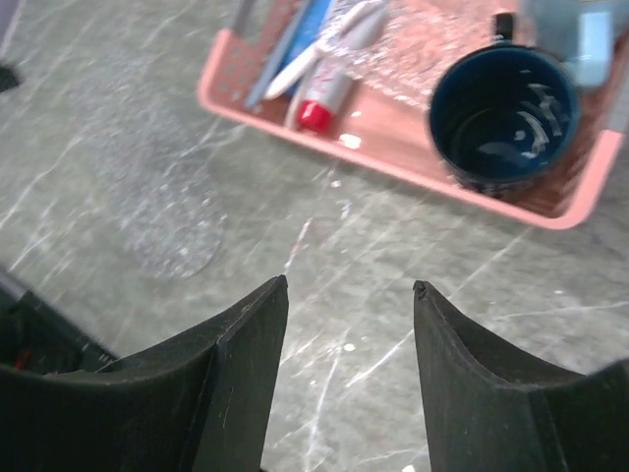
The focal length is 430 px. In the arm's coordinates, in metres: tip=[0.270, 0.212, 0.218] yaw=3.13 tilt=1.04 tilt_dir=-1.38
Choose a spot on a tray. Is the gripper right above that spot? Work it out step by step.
Tray: at (375, 138)
Going straight down, the gripper lands at: (442, 291)
Offset right in the image ≈ -0.054 m
Offset up in the image ≈ 0.131 m
Image right, in the arm's axes = (cos(yaw), sin(yaw)) = (cos(3.13), sin(3.13)) = (-1.000, 0.012)
Image up, in the arm's axes = (-sin(yaw), cos(yaw)) = (-0.012, -1.000)
Move = offset right * image right + offset up * image up = -0.054 * (-1.000, 0.012) + 0.131 * (-0.012, -1.000) = (0.052, -0.132) m
Target = tip + move = (0.270, 0.212) + (0.052, -0.132) = (0.322, 0.080) m
Distance to move = sqrt(0.052^2 + (-0.132)^2) = 0.142 m
Lined up (within 0.02 m)? 0.142 >= 0.02, so no
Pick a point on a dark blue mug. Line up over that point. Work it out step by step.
Dark blue mug: at (505, 95)
Going straight down, the gripper lands at: (442, 291)
Offset right in the image ≈ 0.055 m
Offset up in the image ≈ 0.141 m
Image right, in the arm's axes = (cos(yaw), sin(yaw)) = (cos(3.13), sin(3.13)) = (-1.000, 0.012)
Image up, in the arm's axes = (-sin(yaw), cos(yaw)) = (-0.012, -1.000)
Move = offset right * image right + offset up * image up = 0.055 * (-1.000, 0.012) + 0.141 * (-0.012, -1.000) = (-0.057, -0.140) m
Target = tip + move = (0.270, 0.212) + (-0.057, -0.140) = (0.213, 0.072) m
Distance to move = sqrt((-0.057)^2 + (-0.140)^2) = 0.151 m
Lined up already (within 0.02 m)? 0.151 >= 0.02, so no
